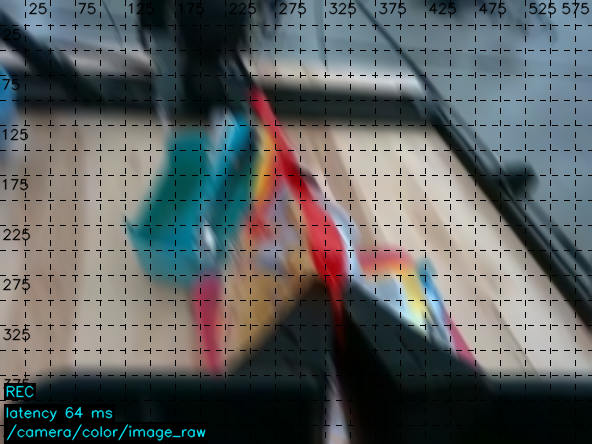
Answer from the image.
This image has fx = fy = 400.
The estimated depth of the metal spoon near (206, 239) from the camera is 36.5 cm.
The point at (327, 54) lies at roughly 305.0 cm from the camera.
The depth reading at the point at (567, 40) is 461.3 cm.
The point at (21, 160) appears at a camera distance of 41.5 cm.
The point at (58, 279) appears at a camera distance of 33.4 cm.
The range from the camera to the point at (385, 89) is 70.3 cm.
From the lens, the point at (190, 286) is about 34.7 cm away.
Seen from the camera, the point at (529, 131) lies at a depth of 283.6 cm.
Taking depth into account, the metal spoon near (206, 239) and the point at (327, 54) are 299.1 cm apart.
